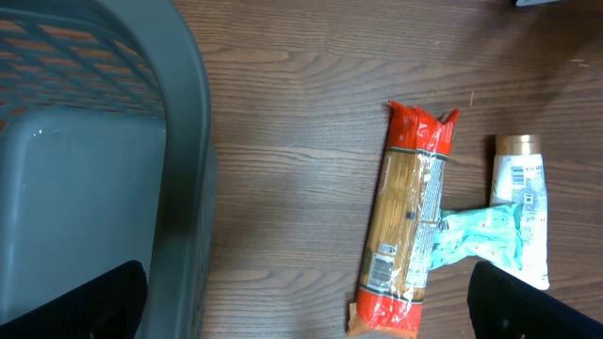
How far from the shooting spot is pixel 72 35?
6.02 inches

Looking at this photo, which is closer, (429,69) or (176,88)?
(176,88)

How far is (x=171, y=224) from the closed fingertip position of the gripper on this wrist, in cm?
5.4

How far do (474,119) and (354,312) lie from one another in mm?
305

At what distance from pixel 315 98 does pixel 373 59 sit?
0.09 metres

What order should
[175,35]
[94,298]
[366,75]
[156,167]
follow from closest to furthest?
[94,298] < [175,35] < [156,167] < [366,75]

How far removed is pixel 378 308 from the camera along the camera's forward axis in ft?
1.24

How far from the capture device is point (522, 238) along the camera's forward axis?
0.38m

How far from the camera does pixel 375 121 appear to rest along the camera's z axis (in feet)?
1.33

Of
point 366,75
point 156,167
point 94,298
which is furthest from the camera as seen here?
point 366,75

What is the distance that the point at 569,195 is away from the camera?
431 mm

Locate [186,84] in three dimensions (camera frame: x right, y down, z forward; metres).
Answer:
(-0.042, -0.031, 0.110)

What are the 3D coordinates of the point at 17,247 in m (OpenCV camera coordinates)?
(-0.327, 0.088, 0.348)

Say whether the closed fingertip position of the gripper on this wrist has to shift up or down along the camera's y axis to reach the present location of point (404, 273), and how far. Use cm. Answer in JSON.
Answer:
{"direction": "down", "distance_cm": 9.3}

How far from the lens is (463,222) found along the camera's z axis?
0.39 metres

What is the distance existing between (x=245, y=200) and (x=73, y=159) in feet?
0.68

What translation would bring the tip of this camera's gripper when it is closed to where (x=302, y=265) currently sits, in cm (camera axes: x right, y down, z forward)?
(0.1, 9.0, 30.6)

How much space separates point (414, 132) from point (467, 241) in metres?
0.16

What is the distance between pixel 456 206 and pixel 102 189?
17.85 inches

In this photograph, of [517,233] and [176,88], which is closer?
[176,88]

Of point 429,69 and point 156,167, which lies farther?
point 429,69

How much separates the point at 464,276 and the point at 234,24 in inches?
15.55

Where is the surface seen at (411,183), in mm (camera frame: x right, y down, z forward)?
(131, 15, 368)

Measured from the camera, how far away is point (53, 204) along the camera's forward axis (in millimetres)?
355

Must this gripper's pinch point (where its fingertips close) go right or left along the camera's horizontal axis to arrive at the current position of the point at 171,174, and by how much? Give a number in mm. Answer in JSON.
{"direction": "left", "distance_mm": 47}

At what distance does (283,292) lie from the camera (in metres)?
0.40

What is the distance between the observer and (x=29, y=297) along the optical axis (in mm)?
352
